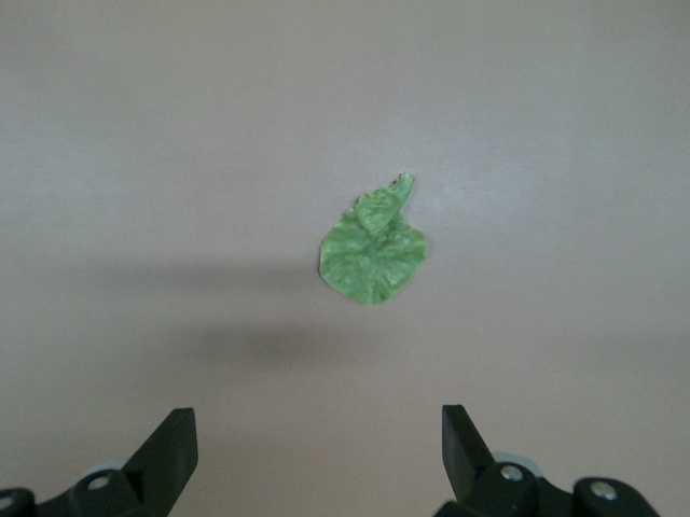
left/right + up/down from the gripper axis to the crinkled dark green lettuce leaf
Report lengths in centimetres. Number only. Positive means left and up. -4.0, 3.4
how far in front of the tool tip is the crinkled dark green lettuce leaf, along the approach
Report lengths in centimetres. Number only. 29.4
